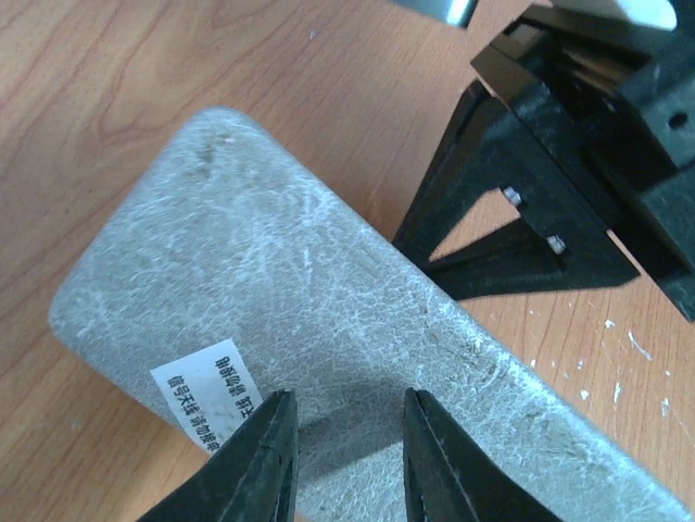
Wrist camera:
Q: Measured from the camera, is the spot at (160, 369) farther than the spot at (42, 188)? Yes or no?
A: no
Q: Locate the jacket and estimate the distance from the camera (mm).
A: No jacket in view, so I can't say.
